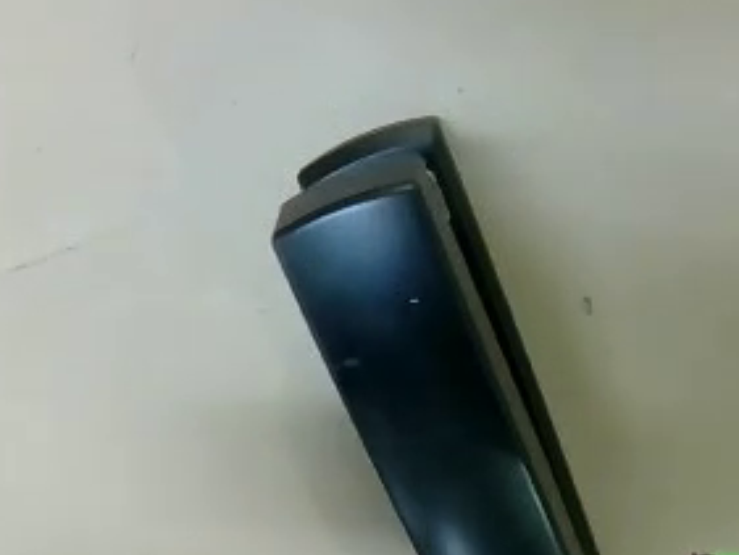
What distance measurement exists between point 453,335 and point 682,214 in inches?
2.80

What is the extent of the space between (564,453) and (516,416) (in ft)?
0.170

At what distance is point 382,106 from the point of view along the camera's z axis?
0.205m

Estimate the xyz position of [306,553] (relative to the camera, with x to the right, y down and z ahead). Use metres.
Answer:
(-0.016, 0.068, 0.228)

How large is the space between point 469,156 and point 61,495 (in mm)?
135

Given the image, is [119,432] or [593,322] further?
[119,432]

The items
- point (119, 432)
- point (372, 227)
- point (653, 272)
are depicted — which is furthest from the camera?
point (119, 432)

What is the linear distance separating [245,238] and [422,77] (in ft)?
0.176

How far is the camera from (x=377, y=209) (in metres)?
0.153

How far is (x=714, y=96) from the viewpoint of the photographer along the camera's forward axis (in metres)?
0.193

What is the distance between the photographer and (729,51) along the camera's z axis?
19.1 cm

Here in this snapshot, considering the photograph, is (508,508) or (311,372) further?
(311,372)

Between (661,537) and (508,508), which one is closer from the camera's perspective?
(508,508)

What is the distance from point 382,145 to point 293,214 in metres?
0.046

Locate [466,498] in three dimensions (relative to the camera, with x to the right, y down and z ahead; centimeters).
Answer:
(1.8, 4.1, 17.1)

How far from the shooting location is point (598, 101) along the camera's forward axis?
198mm

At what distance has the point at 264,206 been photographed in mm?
213

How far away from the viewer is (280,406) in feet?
0.727

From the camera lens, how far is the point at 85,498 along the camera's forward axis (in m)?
0.235

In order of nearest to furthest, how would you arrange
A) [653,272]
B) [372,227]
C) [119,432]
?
[372,227]
[653,272]
[119,432]

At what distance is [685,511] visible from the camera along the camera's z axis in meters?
0.212

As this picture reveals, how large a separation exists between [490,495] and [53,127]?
0.132m

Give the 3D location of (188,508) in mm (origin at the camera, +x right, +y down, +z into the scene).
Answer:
(-46, 58, 231)
